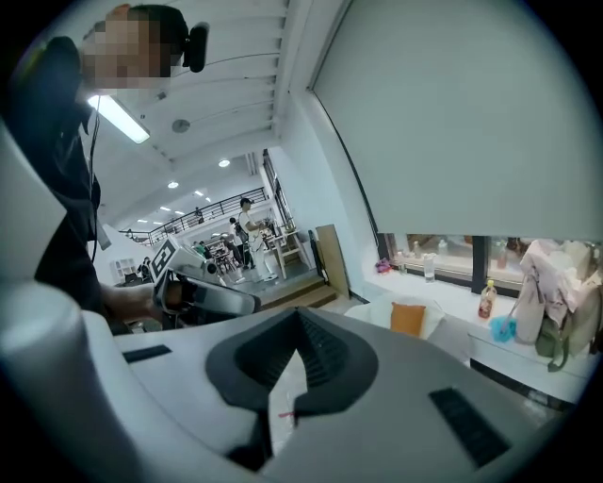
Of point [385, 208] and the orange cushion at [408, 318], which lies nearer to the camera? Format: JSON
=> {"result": "orange cushion at [408, 318]"}
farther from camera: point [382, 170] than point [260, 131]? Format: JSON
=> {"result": false}
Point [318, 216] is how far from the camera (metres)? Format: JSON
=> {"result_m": 1.99}
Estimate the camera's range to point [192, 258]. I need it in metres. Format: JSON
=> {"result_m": 0.19}
